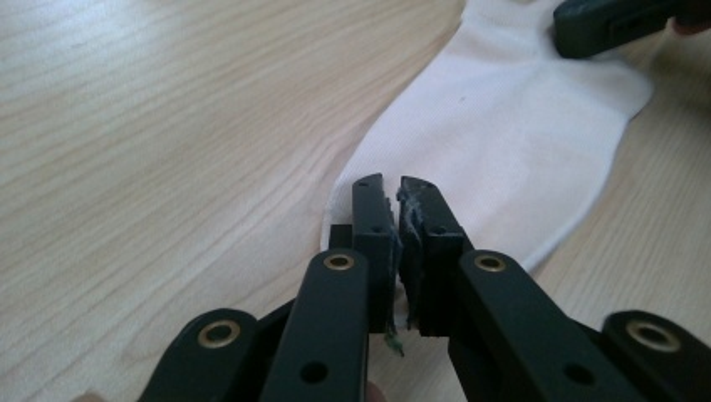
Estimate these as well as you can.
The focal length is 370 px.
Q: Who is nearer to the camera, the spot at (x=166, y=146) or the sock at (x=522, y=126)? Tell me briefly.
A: Pretty sure it's the spot at (x=166, y=146).
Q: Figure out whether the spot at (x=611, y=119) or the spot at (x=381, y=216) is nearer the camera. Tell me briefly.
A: The spot at (x=381, y=216) is nearer.
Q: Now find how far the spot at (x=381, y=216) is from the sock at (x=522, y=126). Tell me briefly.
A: They're about 0.095 m apart.
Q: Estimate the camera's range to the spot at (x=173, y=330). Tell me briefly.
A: The camera is 0.089 m from the spot at (x=173, y=330).
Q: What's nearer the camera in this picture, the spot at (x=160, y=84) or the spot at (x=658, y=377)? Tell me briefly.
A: Pretty sure it's the spot at (x=658, y=377).
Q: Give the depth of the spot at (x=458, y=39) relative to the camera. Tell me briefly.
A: Around 0.162 m.
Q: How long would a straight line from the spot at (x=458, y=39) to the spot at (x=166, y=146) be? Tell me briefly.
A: 0.128 m
